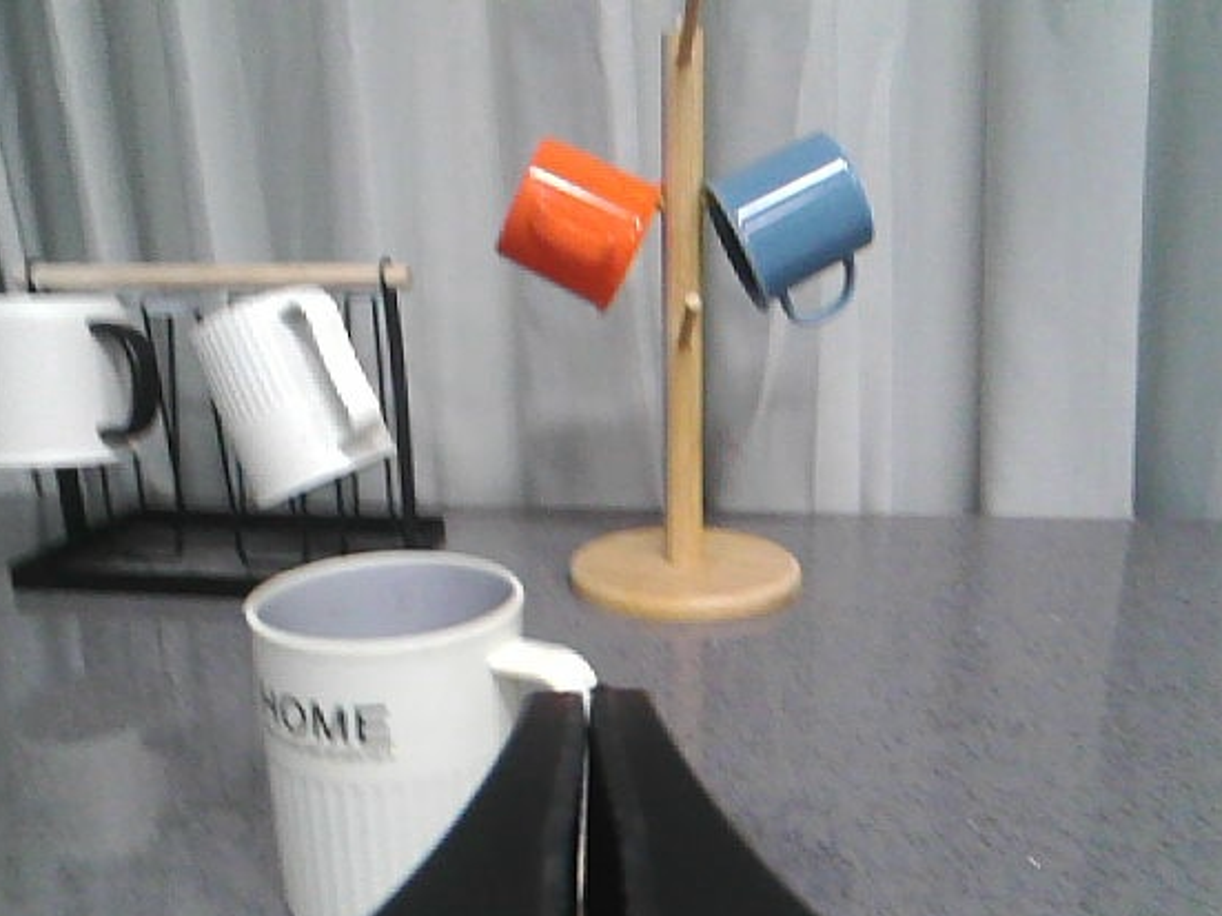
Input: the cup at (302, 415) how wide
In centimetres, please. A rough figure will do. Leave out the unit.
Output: 8
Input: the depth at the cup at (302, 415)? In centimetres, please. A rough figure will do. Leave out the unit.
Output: 58
